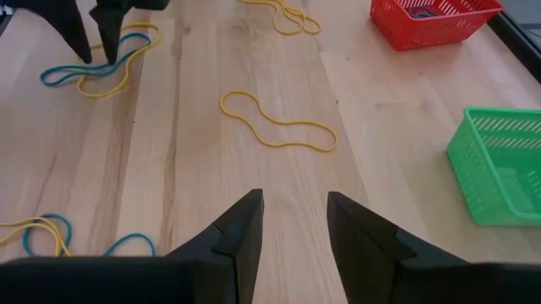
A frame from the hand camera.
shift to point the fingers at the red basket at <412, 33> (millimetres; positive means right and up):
+178, +78
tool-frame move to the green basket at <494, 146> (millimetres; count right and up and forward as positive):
+238, -44, +191
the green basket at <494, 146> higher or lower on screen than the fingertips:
higher
